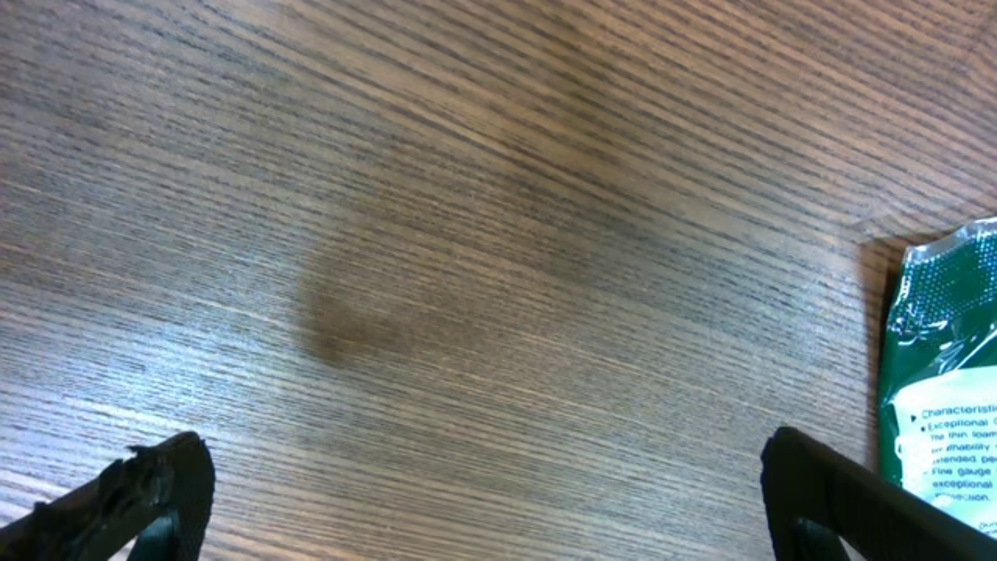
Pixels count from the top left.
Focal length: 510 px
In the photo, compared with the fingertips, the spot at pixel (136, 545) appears lower.
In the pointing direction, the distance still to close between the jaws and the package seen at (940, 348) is 0.044 m.
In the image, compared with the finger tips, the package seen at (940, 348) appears higher.
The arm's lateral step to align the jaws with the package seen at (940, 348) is 0.120 m to the right.
